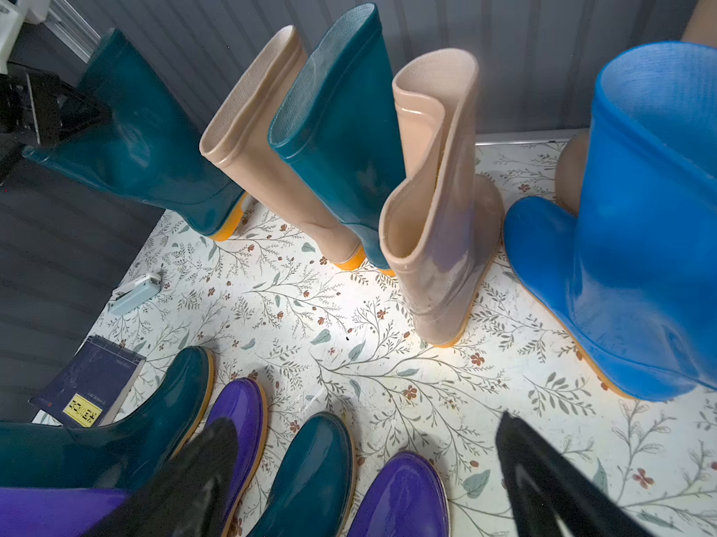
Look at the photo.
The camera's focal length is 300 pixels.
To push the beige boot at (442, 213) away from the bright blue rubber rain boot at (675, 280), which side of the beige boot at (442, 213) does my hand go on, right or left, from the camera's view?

right

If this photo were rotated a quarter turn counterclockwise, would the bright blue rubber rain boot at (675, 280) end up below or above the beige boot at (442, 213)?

above

